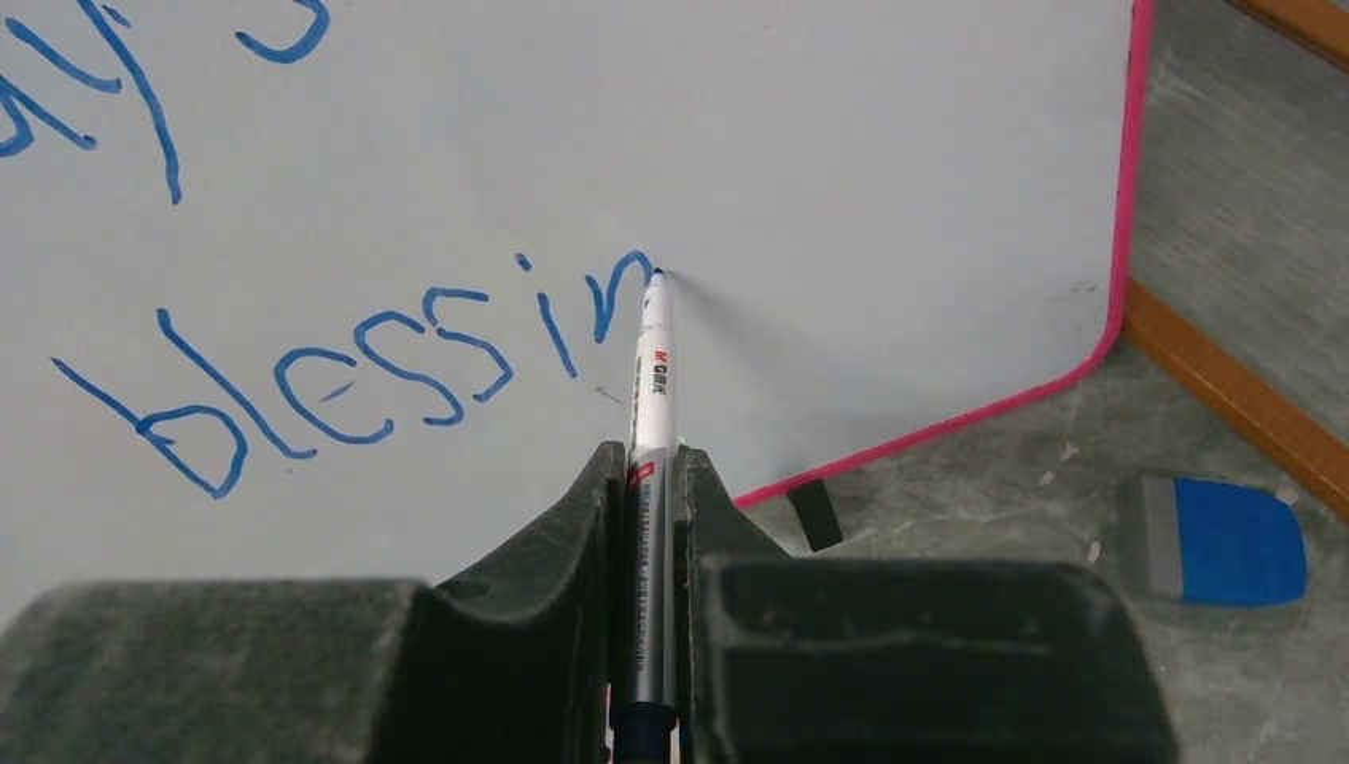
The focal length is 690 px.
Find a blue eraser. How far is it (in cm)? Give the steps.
Position in the image: (1211, 534)
Edges: (1208, 601), (1220, 482)
Size in pixels = sqrt((1220 - 1208)^2 + (601 - 482)^2) = 120 px
True size ≈ 4.2 cm
Distance = focal length * true size / size in pixels = 690 * 4.2 / 120 = 24.1 cm
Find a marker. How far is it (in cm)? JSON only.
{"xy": [643, 715], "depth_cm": 9.5}
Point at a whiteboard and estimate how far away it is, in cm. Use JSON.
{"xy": [353, 199], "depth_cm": 17.0}
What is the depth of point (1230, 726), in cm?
23.6
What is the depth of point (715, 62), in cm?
16.2
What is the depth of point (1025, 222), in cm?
19.3
